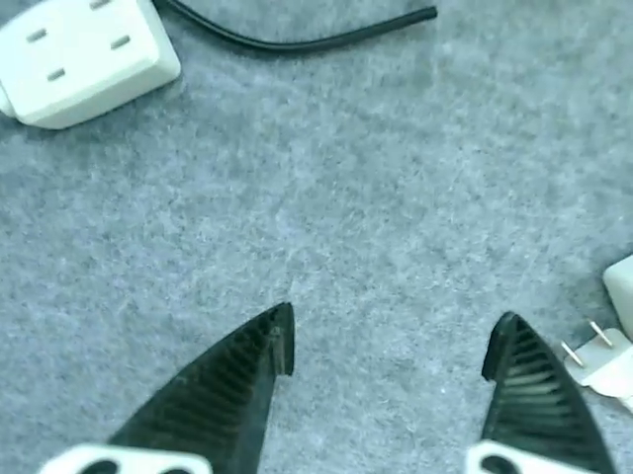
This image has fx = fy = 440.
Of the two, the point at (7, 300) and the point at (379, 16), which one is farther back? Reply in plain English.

Given the point at (7, 300) and the point at (379, 16), the farther one from the lens is the point at (7, 300).

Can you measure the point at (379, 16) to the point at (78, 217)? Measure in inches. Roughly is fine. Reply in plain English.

Measured point to point, the point at (379, 16) and the point at (78, 217) are 5 inches apart.

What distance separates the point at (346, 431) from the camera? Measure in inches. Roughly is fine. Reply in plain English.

Along the camera's viewing axis, the point at (346, 431) is 7 inches out.

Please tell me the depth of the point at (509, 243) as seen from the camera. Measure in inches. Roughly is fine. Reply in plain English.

The distance from the camera to the point at (509, 243) is 6 inches.

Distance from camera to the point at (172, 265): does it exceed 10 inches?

no

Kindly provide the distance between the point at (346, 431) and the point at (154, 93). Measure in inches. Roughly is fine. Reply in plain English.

The estimated distance from the point at (154, 93) to the point at (346, 431) is 6 inches.

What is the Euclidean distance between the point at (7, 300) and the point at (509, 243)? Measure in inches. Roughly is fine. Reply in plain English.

The actual distance between the point at (7, 300) and the point at (509, 243) is close to 7 inches.

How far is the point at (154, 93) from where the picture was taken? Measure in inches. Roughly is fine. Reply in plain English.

In camera coordinates, the point at (154, 93) has a depth of 6 inches.

